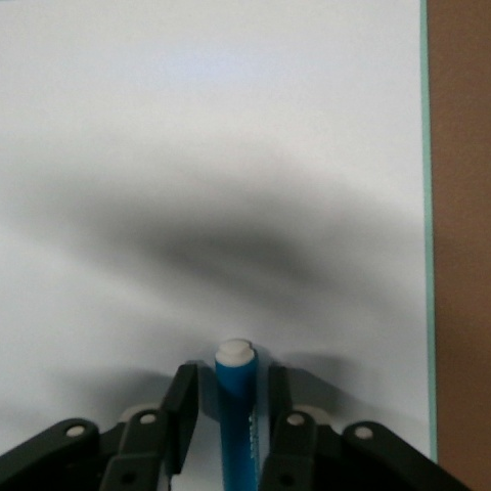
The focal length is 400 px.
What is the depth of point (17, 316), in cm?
16.0
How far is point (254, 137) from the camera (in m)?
0.15
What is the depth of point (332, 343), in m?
0.16
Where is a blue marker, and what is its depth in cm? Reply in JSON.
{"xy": [234, 357], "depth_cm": 15.2}
